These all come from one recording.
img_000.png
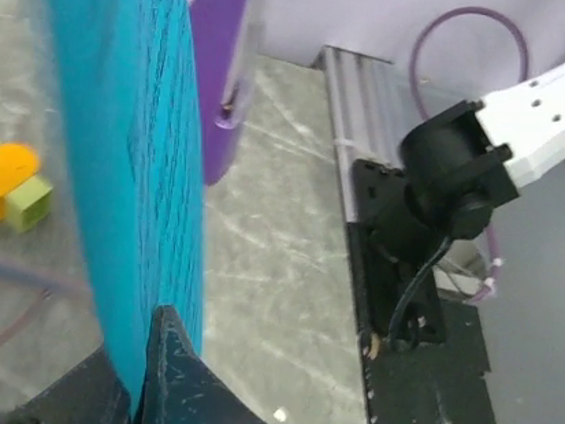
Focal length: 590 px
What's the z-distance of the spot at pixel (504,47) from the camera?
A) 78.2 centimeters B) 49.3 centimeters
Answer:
A
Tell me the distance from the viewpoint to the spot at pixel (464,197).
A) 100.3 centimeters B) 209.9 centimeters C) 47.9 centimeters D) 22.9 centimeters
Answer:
C
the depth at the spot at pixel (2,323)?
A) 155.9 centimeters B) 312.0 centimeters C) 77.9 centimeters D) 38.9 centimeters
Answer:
D
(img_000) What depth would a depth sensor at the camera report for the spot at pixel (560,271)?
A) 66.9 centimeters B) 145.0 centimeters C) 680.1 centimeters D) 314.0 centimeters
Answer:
A
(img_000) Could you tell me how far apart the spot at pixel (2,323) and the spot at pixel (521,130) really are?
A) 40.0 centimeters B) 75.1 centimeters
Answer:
A
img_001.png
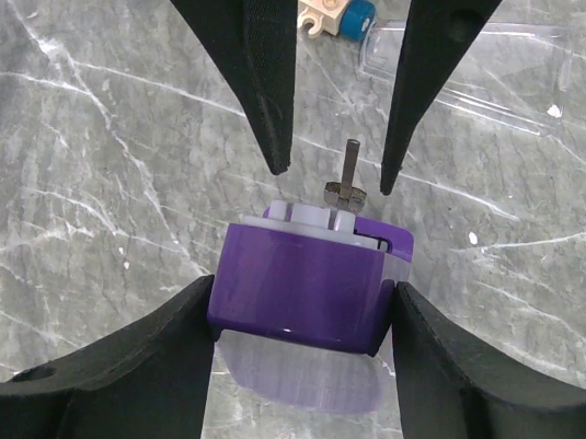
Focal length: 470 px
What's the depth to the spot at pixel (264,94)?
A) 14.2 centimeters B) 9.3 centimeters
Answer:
A
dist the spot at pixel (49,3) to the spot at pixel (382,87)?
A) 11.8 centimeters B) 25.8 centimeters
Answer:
B
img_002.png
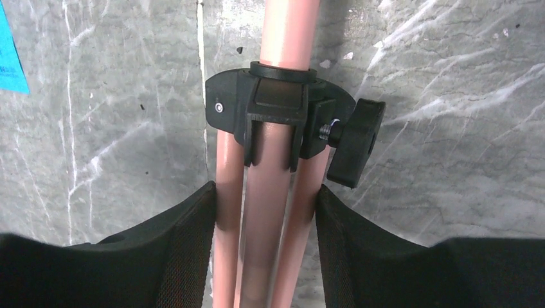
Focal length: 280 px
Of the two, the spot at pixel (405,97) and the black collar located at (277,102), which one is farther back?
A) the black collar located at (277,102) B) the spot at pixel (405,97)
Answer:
B
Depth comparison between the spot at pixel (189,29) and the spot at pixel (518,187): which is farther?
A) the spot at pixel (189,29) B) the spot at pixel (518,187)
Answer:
A
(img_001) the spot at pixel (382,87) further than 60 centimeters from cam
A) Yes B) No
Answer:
B
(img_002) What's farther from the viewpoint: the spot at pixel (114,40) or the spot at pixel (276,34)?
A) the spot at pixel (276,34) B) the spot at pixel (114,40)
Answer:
B
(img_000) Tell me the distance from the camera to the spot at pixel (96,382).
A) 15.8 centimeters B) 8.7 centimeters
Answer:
B
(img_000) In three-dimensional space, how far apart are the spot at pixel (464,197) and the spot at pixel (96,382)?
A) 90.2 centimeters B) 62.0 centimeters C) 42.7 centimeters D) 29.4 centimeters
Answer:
C
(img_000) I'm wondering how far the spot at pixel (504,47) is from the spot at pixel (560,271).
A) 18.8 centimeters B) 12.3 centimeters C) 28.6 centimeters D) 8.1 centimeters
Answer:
C
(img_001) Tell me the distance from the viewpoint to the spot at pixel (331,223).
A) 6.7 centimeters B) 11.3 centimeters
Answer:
B
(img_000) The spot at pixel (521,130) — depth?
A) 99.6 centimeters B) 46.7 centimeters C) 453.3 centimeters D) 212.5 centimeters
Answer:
B
